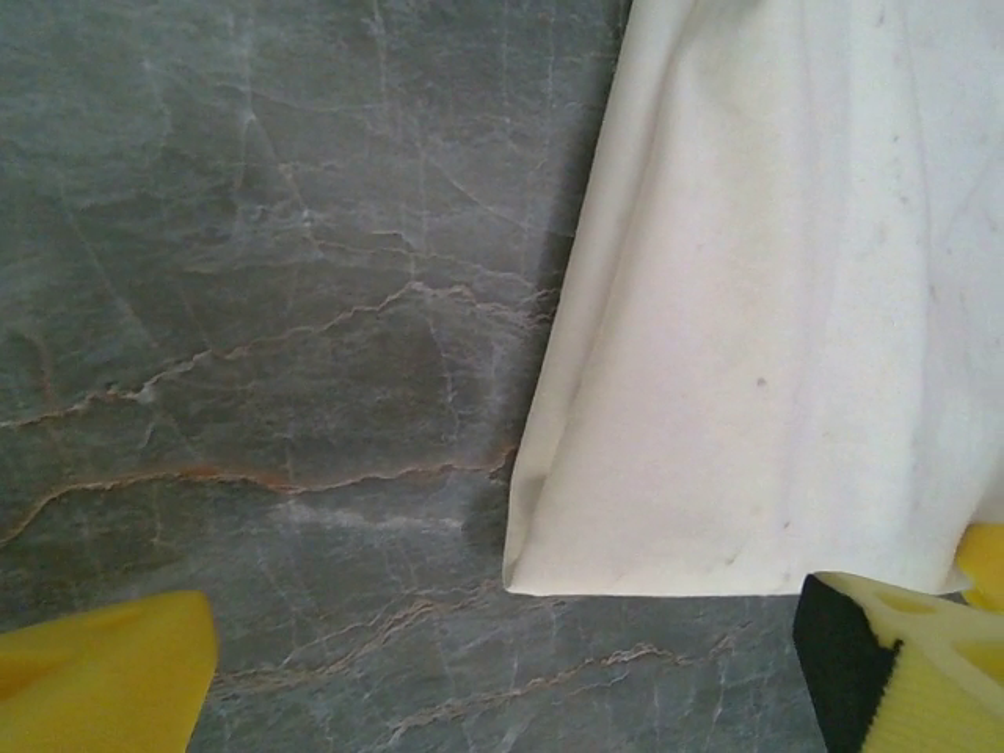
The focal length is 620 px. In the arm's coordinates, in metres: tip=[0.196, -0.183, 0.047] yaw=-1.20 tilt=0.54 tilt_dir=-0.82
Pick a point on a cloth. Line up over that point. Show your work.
Cloth: at (769, 400)
Going straight down, the gripper lands at: (412, 507)
Gap right in the image ~ 0.078 m
Gap up in the image ~ 0.015 m
Image right, in the arm's axes = (cos(yaw), sin(yaw)) = (cos(-1.20), sin(-1.20)) = (0.362, -0.932)
Image up, in the arm's axes = (-sin(yaw), cos(yaw)) = (0.932, 0.362)
Move = gap right * image right + gap up * image up = 0.078 * (0.362, -0.932) + 0.015 * (0.932, 0.362) = (0.042, -0.067) m
New position = tip + move = (0.196, -0.183) + (0.042, -0.067) = (0.238, -0.250) m
Distance to move = sqrt(0.042**2 + (-0.067)**2) = 0.079 m
Lined up to begin with (within 0.02 m)? 0.079 >= 0.02, so no
